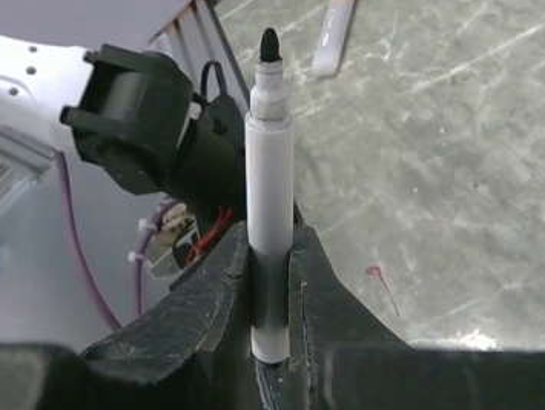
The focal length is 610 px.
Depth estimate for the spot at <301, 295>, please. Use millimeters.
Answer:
Maybe 98 mm.
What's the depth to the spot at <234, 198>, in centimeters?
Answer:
Depth: 48.5 cm.
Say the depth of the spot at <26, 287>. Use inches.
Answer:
The camera is 26.4 in from the spot at <26, 287>.
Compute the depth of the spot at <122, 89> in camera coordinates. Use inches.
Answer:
Its depth is about 15.9 in.
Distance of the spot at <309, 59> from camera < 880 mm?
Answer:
Yes
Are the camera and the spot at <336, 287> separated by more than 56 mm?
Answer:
Yes
